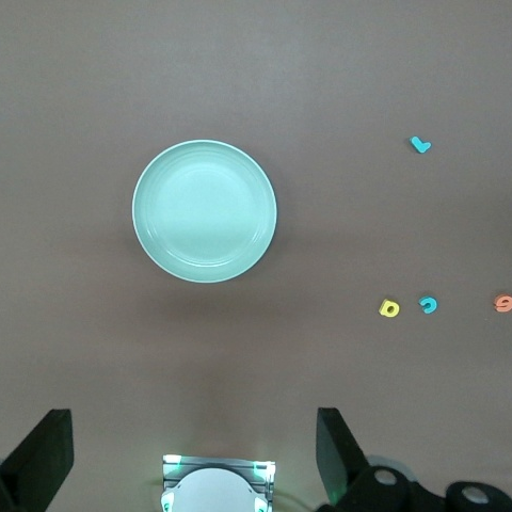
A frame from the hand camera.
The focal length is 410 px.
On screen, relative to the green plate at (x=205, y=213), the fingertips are lower.
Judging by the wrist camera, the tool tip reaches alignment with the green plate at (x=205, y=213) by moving up.
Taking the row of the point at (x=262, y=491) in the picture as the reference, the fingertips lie above it.
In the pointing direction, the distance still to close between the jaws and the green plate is 433 millimeters.
